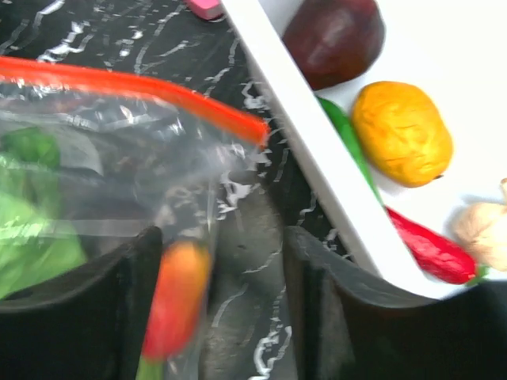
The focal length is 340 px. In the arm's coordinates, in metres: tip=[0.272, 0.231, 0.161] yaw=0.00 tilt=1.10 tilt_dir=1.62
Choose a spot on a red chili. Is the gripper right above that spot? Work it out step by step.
Red chili: at (444, 260)
Going straight down, the gripper lands at: (241, 251)
Gap right in the picture ≈ 0.152 m
Gap up in the picture ≈ -0.010 m
Picture right, in the arm's axes = (cos(yaw), sin(yaw)) = (cos(0.00), sin(0.00)) = (1.000, 0.000)
Picture up, in the arm's axes = (-sin(yaw), cos(yaw)) = (0.000, 1.000)
Move = gap right · picture right + gap up · picture up = 0.152 · (1.000, 0.000) + (-0.010) · (0.000, 1.000) = (0.152, -0.010) m
Target = tip + move = (0.272, 0.231) + (0.152, -0.010) = (0.424, 0.221) m
Length of the move = √(0.152² + (-0.010)²) = 0.152 m
Lined up (within 0.02 m)? 0.152 ≥ 0.02, so no
